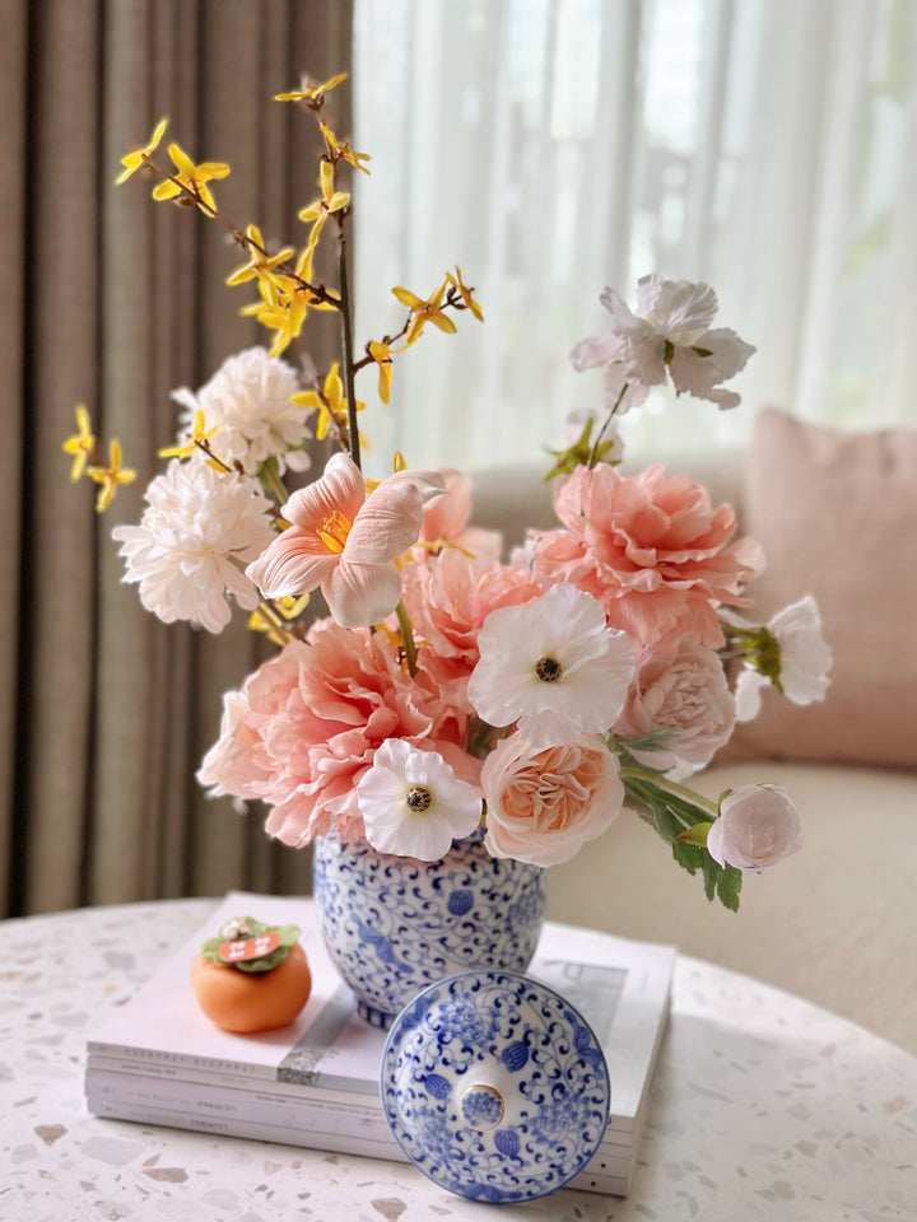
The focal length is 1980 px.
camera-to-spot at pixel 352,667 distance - 103.6 centimeters
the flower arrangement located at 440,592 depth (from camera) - 103.1 centimeters
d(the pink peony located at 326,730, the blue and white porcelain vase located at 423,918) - 13.0 centimeters
